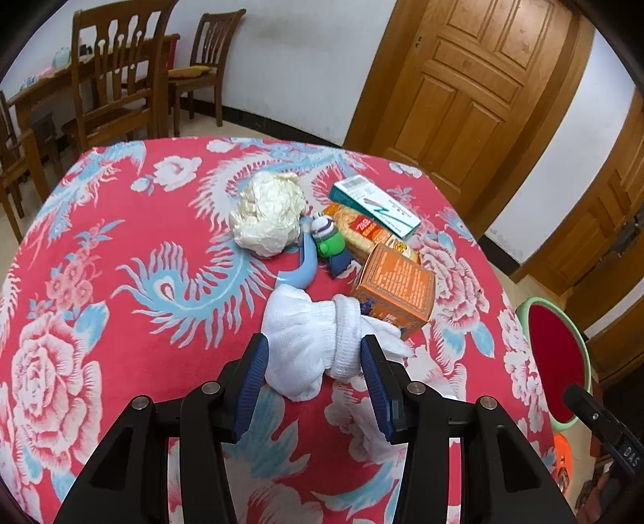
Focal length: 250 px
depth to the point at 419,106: 111.0 centimeters
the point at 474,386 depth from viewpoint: 16.2 centimeters
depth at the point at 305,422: 12.5 centimeters
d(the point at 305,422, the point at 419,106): 157.2 centimeters
